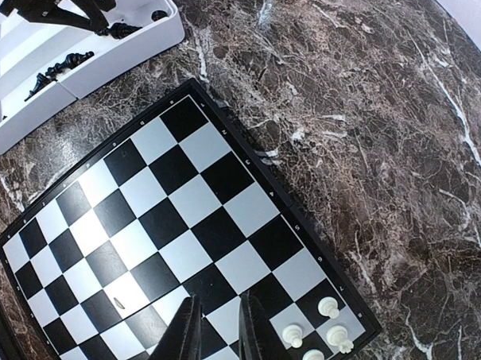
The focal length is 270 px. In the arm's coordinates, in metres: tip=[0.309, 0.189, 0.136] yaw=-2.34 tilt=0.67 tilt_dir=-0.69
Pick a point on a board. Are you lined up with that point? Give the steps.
Board: at (172, 213)
Going straight down, the gripper lands at: (229, 269)
Gap right in the image ≈ -0.045 m
Gap up in the image ≈ 0.045 m
Image right, in the arm's axes = (cos(yaw), sin(yaw)) = (cos(-2.34), sin(-2.34)) = (-0.696, -0.718)
Image up, in the arm's axes = (-sin(yaw), cos(yaw)) = (0.718, -0.696)
Move = gap right × image right + gap up × image up = -0.045 × (-0.696, -0.718) + 0.045 × (0.718, -0.696) = (0.064, 0.001) m
New position = tip + move = (0.309, 0.189) + (0.064, 0.001) = (0.373, 0.190) m
Length of the move = √(0.064² + 0.001²) = 0.064 m
Lined up (within 0.02 m)? 0.064 ≥ 0.02, so no
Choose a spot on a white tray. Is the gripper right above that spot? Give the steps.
White tray: at (17, 49)
Going straight down, the gripper lands at: (229, 269)
Gap right in the image ≈ -0.303 m
Gap up in the image ≈ 0.269 m
Image right, in the arm's axes = (cos(yaw), sin(yaw)) = (cos(-2.34), sin(-2.34)) = (-0.696, -0.718)
Image up, in the arm's axes = (-sin(yaw), cos(yaw)) = (0.718, -0.696)
Move = gap right × image right + gap up × image up = -0.303 × (-0.696, -0.718) + 0.269 × (0.718, -0.696) = (0.404, 0.030) m
New position = tip + move = (0.309, 0.189) + (0.404, 0.030) = (0.713, 0.219) m
Length of the move = √(0.404² + 0.030²) = 0.405 m
Lined up (within 0.02 m)? 0.405 ≥ 0.02, so no
